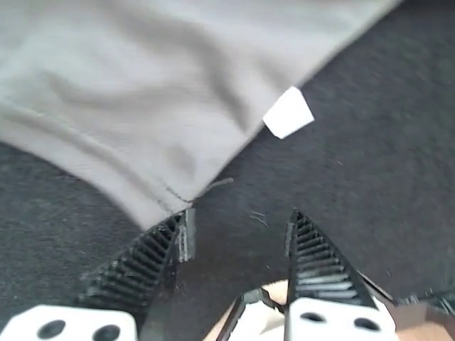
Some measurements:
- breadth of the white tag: 25 millimeters
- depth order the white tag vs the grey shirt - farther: The white tag
